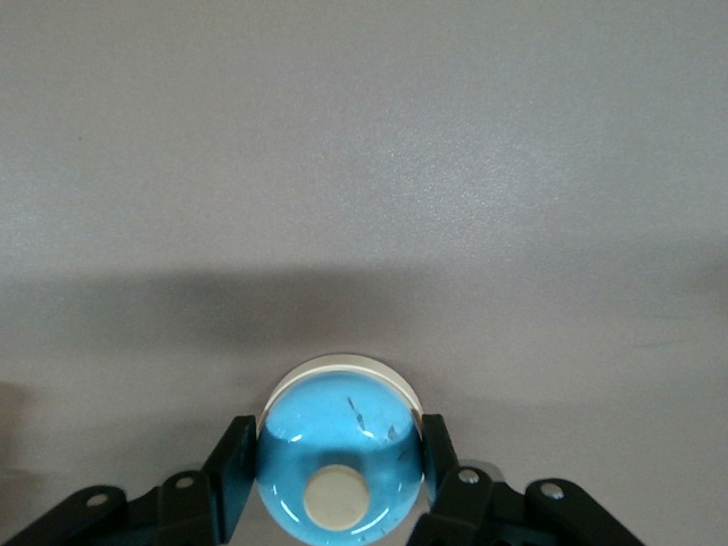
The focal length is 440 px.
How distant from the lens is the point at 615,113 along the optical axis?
16.1cm

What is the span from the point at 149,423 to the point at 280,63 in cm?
14.2

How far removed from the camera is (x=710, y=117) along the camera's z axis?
6.37 inches

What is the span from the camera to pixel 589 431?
0.556 feet

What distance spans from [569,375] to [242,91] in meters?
0.161

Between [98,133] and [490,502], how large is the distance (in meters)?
0.173

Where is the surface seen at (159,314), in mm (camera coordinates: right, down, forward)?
(-77, 15, 163)

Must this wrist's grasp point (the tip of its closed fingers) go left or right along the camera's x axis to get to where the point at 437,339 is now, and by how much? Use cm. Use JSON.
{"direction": "right", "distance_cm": 3.7}

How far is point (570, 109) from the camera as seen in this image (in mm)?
160

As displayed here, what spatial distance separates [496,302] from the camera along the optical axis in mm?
165

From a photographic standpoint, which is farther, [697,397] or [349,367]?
[697,397]

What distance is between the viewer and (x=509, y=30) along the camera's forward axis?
158 mm

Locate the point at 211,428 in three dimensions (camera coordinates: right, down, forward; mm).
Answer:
(-59, 58, 166)

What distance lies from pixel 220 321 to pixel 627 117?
169 mm

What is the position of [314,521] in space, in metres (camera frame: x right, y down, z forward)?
(-0.015, 0.070, 0.124)

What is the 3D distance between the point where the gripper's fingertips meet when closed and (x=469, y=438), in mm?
51

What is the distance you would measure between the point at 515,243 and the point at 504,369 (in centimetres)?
4.8

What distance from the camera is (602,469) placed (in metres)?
0.171

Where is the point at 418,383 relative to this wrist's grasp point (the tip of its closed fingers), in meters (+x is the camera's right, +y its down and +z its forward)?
(0.030, -0.018, 0.003)

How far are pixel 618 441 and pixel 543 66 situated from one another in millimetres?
145

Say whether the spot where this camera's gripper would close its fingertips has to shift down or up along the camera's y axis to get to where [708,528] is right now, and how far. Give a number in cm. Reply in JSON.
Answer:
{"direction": "down", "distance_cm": 4.1}

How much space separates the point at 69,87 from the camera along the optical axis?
15.6 cm

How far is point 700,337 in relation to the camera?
6.59 inches
